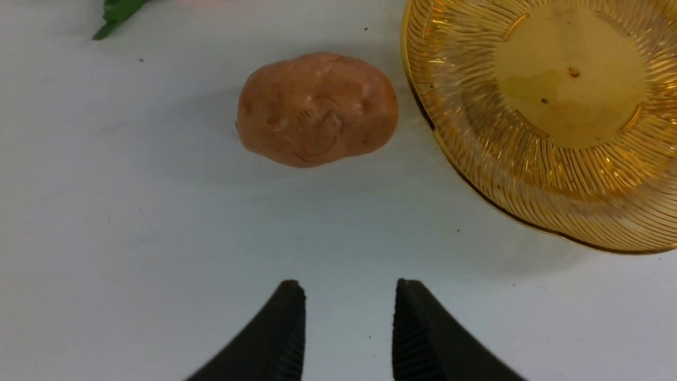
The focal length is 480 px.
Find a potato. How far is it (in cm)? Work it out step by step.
Position in the image: (318, 112)
Opposite edges: (236, 128), (394, 90)
Span in pixels = √((394 − 236)² + (128 − 90)²) = 163 px
True span ≈ 9.1 cm
Distance from the camera = focal length × true span ÷ span in pixels = 480 × 9.1 ÷ 163 = 26.8 cm
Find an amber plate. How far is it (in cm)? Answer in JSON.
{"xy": [541, 75], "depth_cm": 32.7}
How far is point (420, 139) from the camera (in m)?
0.316
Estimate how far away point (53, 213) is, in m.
0.291
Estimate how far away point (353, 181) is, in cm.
30.7
